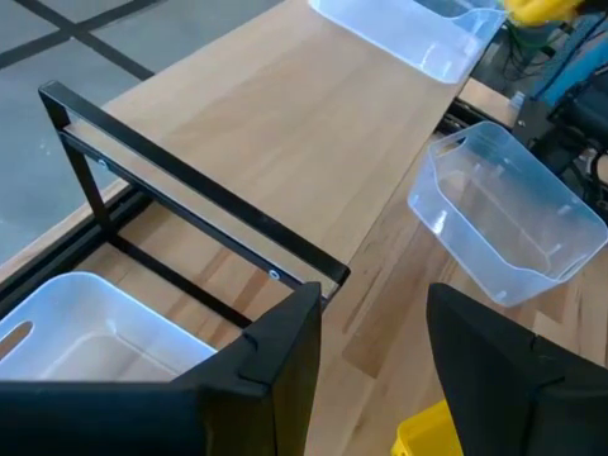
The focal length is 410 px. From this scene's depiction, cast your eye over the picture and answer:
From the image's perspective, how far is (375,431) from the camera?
341 mm

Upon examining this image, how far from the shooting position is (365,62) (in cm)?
39.1

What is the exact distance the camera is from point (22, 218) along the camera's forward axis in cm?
137.0

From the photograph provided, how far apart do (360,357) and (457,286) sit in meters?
0.147

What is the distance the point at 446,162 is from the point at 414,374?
0.930 feet

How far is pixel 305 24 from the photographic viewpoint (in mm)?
407

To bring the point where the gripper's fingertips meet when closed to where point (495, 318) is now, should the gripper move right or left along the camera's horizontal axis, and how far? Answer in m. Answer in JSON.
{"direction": "right", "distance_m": 0.018}

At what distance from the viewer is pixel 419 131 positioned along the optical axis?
34.7cm

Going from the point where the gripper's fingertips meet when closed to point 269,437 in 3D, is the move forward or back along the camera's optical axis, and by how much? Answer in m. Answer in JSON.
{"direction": "back", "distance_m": 0.052}

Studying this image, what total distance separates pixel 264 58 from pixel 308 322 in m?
0.324

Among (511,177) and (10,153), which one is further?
(10,153)

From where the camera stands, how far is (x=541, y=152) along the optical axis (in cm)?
54.7

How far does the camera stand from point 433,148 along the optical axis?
1.451 ft

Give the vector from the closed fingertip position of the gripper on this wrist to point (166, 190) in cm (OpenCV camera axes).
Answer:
(-10.5, -4.3, 15.5)

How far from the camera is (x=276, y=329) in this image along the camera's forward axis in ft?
0.253

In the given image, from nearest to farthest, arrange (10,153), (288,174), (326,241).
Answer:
(326,241)
(288,174)
(10,153)

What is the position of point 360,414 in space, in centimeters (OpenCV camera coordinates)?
(4.9, 16.1, 34.7)

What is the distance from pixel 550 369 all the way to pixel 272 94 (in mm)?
309

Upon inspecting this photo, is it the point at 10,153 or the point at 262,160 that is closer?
the point at 262,160

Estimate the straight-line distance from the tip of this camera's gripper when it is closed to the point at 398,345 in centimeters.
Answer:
30.6

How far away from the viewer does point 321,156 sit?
304 millimetres

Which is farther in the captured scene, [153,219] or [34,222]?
[34,222]

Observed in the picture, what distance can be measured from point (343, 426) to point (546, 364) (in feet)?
1.031

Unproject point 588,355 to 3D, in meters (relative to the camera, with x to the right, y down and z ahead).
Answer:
(0.316, 0.142, 0.422)

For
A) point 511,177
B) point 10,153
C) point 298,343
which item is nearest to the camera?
point 298,343

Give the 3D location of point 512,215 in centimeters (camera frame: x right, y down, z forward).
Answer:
(27.6, -1.6, 51.8)

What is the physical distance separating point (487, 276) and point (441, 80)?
214mm
